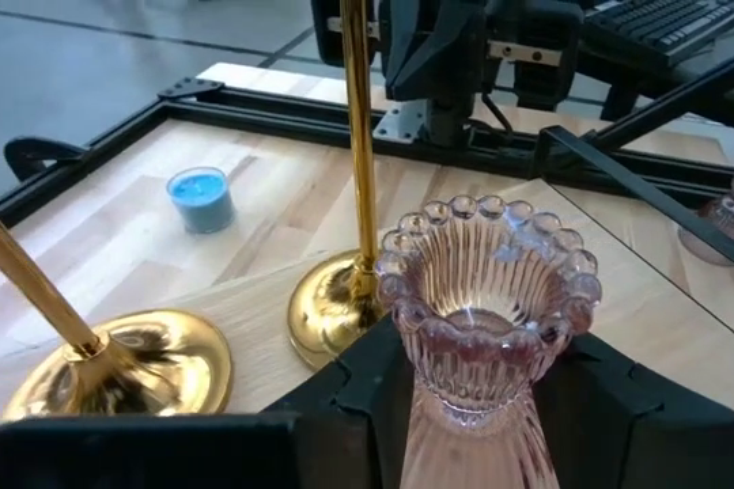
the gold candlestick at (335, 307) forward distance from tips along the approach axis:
5.6 centimeters
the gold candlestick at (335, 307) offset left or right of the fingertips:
Left by 4.7 centimeters
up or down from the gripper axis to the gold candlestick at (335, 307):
Down
